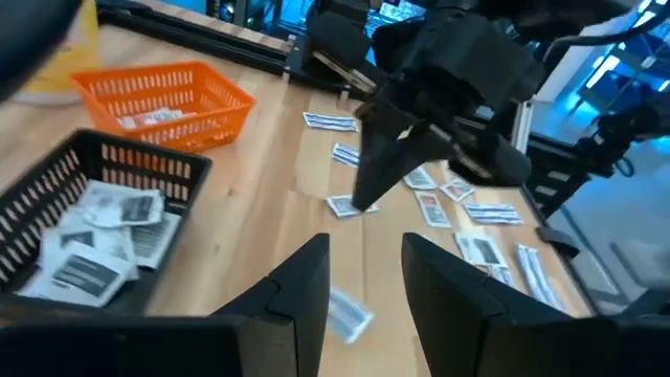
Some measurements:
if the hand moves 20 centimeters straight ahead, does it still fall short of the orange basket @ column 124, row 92 yes
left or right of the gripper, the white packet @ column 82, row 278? left
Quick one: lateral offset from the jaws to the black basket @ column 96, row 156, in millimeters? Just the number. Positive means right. -221
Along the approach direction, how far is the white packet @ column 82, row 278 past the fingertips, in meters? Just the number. 0.104
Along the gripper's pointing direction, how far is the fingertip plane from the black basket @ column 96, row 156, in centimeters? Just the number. 18.9
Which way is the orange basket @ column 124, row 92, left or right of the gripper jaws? left
